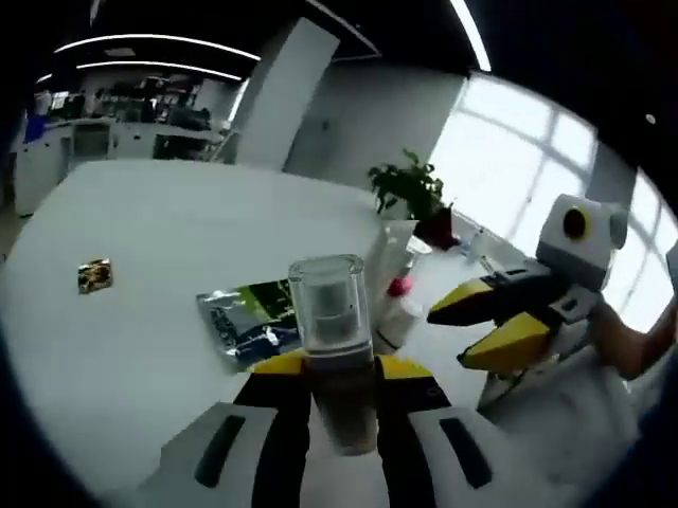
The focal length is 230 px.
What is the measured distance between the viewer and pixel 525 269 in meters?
0.138

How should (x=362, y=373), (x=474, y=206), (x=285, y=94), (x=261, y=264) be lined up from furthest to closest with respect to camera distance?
(x=285, y=94) > (x=474, y=206) > (x=261, y=264) > (x=362, y=373)

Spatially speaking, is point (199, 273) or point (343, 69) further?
point (343, 69)

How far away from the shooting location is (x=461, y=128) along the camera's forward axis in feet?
6.397

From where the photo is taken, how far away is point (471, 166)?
196.1 cm

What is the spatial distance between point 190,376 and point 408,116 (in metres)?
2.939

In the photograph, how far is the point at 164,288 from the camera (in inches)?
8.85

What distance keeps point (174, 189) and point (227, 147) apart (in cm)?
249.3

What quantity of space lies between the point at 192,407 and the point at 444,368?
340mm

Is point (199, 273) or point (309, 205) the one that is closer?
point (199, 273)

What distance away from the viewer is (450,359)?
1.049 ft

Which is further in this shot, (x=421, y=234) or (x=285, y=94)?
(x=285, y=94)

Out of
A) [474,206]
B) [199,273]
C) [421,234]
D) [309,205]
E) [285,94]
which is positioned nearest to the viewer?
[199,273]

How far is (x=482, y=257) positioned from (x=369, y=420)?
1.401 metres

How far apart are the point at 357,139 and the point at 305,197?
2315 millimetres

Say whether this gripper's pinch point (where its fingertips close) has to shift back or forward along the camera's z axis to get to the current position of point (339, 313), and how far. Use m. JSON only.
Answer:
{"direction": "back", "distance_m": 0.051}

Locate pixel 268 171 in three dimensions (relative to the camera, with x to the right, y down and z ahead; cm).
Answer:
(-37.7, -41.5, 103.7)

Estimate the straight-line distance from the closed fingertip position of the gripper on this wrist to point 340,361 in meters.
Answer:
0.047

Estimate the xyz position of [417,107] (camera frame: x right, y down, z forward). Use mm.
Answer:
(907, -1781, 2191)

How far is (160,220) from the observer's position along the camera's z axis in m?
0.336

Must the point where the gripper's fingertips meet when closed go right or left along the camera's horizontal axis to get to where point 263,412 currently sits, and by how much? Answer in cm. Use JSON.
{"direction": "left", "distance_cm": 2.3}

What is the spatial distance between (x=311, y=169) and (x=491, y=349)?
3475 mm

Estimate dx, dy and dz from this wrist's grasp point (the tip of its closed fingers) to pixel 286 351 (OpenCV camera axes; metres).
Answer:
(-0.062, 0.061, 0.108)

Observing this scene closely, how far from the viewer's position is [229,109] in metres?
4.368

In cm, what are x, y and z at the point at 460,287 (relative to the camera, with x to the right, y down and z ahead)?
(7.4, 2.1, 12.7)

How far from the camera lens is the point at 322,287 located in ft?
0.236

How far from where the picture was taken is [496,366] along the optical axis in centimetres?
7.5
